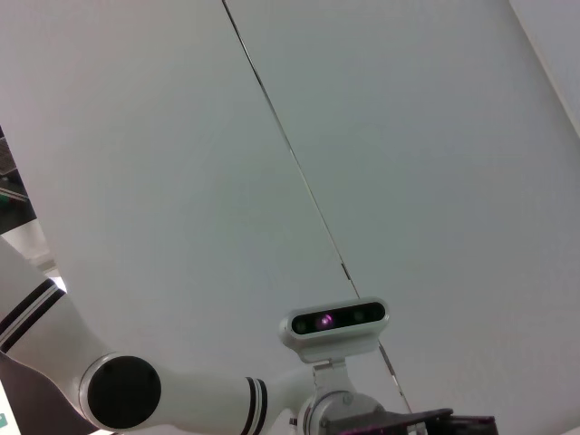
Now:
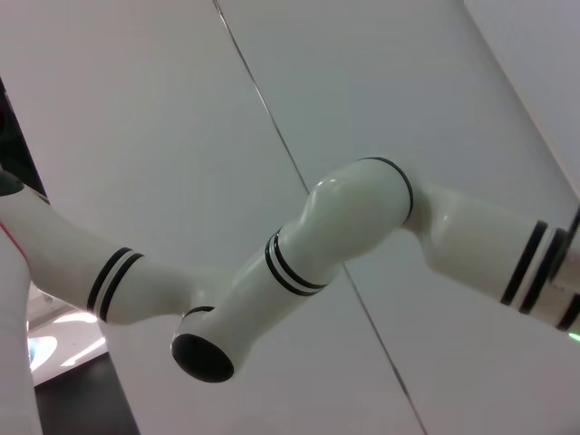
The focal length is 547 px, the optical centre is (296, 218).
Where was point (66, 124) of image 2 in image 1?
[33, 77]
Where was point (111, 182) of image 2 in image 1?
[81, 142]
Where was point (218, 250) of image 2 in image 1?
[197, 219]
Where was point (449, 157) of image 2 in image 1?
[451, 120]
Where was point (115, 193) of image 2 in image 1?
[86, 154]
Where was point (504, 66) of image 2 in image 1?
[519, 16]
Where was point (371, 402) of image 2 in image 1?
[355, 383]
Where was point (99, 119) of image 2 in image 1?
[67, 71]
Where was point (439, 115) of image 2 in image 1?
[442, 72]
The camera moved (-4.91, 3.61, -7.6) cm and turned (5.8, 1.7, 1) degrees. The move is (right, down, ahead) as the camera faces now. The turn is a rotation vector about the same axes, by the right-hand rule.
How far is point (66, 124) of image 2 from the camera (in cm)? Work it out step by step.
Same point in image 1: (33, 77)
Lens distortion: small
Corrected for the turn = (33, 77) rotated by (-5.8, -1.7, -1) degrees = (16, 138)
Parallax in x = 16 − 66 = -50 px
Pixels from centre = 16 − 296 = -280 px
Depth = (focal length × move right − pixels from centre × move ahead) / parallax = (547 × (-4.91) − (-280) × (-7.6)) / (-50) = (-2685.77 − 2128) / (-50) = -4813.77 / (-50) = 96.3 cm
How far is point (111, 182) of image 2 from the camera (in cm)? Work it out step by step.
Same point in image 1: (81, 142)
Lens distortion: small
Corrected for the turn = (81, 142) rotated by (-5.8, -1.7, -1) degrees = (63, 201)
Parallax in x = 63 − 111 = -48 px
Pixels from centre = 63 − 296 = -233 px
Depth = (focal length × move right − pixels from centre × move ahead) / parallax = (547 × (-4.91) − (-233) × (-7.6)) / (-48) = (-2685.77 − 1770.8) / (-48) = -4456.57 / (-48) = 92.8 cm
